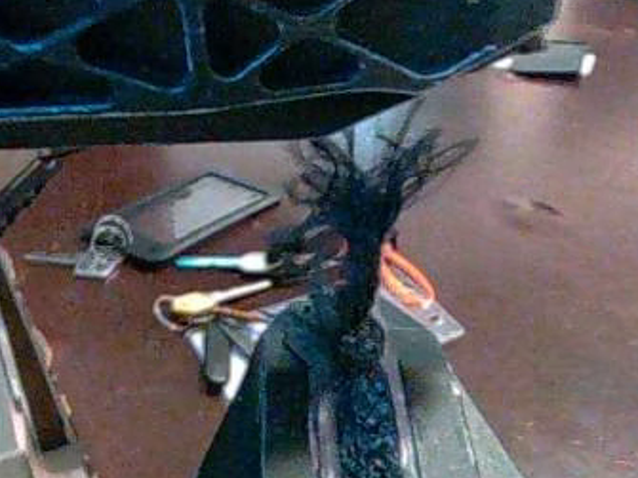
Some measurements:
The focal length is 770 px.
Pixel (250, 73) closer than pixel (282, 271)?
Yes
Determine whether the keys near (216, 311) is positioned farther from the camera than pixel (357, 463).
Yes
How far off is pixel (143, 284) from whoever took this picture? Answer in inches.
Close to 15.6 inches.
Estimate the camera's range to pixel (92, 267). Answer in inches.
Depth: 16.0 inches.
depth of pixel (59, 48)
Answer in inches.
It's roughly 3.1 inches from the lens.
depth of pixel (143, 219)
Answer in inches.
Estimated at 17.6 inches.
